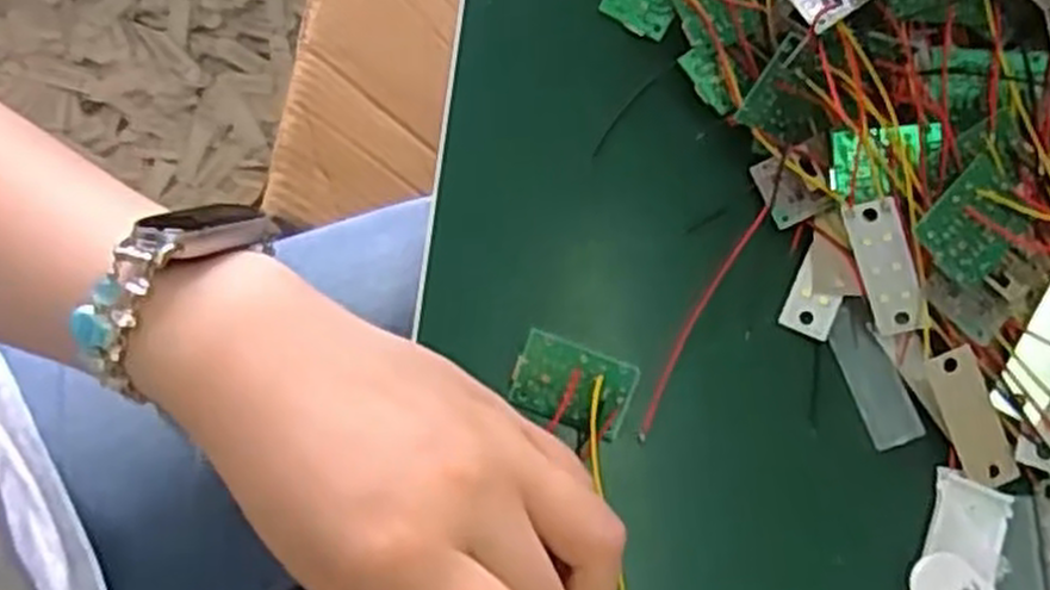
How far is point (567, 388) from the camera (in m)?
0.28
